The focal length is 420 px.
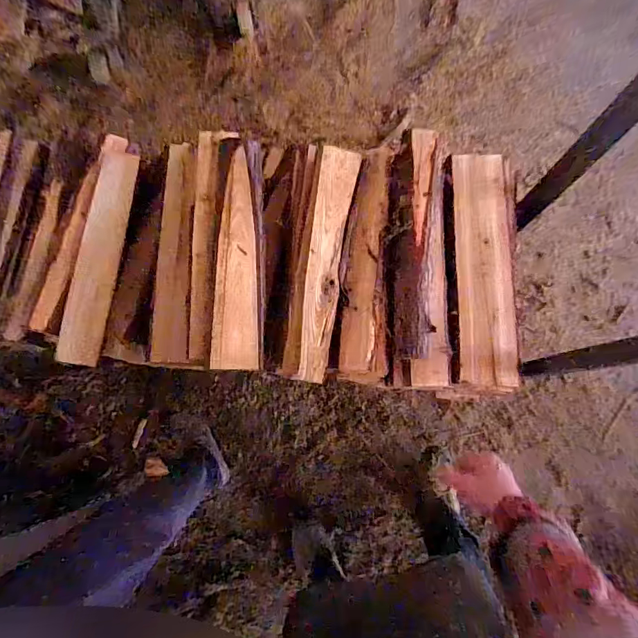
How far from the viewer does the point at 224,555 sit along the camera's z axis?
43.83 inches

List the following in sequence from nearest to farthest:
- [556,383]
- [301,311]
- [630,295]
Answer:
[301,311]
[556,383]
[630,295]

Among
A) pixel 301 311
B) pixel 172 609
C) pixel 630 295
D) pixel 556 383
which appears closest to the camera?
pixel 301 311

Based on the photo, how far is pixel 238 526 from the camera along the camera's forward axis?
114.0cm

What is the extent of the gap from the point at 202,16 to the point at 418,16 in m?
0.738

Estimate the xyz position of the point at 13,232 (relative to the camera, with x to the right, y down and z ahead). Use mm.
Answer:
(-740, -210, 1024)

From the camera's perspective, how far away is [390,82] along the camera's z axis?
143.0 centimetres

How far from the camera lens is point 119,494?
115.6 cm

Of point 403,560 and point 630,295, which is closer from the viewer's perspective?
point 403,560

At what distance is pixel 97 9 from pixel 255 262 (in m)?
1.010

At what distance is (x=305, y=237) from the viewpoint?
889 millimetres

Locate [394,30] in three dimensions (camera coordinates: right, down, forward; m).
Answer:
(0.263, -1.001, 1.467)

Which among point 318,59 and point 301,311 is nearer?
point 301,311

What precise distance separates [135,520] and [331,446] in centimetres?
55.9

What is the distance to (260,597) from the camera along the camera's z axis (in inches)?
42.79

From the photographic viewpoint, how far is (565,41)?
150.1 centimetres

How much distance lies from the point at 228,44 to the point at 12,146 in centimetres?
76.7

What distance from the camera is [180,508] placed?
3.727 feet

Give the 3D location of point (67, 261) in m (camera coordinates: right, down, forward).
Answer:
(-0.587, -0.133, 0.986)

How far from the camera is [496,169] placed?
910 mm

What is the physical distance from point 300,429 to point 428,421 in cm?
36.1

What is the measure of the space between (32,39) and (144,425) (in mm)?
1124

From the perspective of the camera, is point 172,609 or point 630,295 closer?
point 172,609
